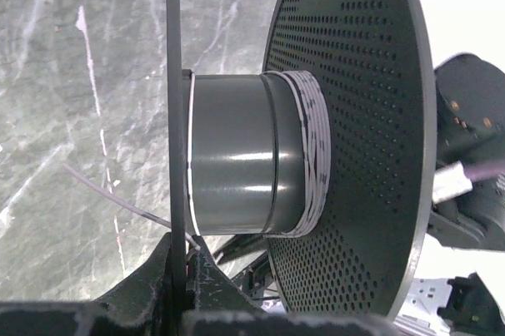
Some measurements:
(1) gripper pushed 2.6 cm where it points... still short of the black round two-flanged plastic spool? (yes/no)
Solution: Yes
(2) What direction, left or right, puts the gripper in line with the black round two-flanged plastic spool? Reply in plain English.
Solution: Measured against the claw, the black round two-flanged plastic spool lies right.
